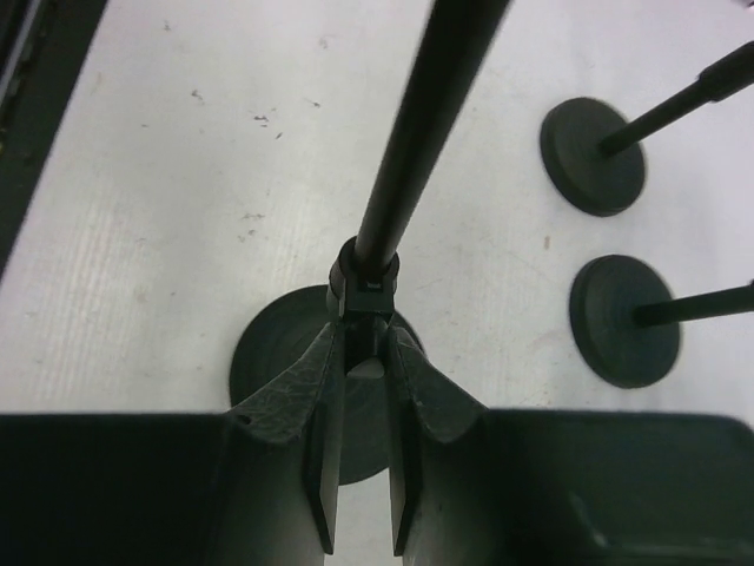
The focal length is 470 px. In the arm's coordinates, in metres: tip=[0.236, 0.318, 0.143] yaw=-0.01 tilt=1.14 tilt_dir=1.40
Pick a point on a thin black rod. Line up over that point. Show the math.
Thin black rod: pixel (462, 26)
Where the gripper would land: (365, 339)
Offset right in the image: about -0.015 m (measured in the arm's xy plane; from this camera angle, the point appears right of the landing spot)
Offset up in the image: about 0.037 m
Image right, in the arm's axes = (cos(yaw), sin(yaw)) = (cos(-0.01), sin(-0.01)) = (1.000, -0.010)
Image up, in the arm's axes = (-sin(yaw), cos(yaw)) = (0.010, 1.000)
Move = offset right * image right + offset up * image up = -0.015 * (1.000, -0.010) + 0.037 * (0.010, 1.000) = (-0.015, 0.037) m
New position = tip + move = (0.236, 0.318) + (-0.015, 0.037) = (0.221, 0.355) m
Length of the move = sqrt((-0.015)^2 + 0.037^2) = 0.040 m
Lined up before the move (within 0.02 m)? 0.040 >= 0.02, so no
